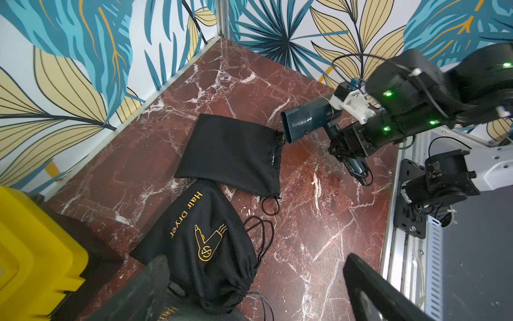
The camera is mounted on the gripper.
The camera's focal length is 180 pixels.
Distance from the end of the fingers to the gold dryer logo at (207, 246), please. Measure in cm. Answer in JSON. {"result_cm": 27.4}
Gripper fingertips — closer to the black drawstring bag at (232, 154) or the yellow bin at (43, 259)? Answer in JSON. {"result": "yellow bin"}
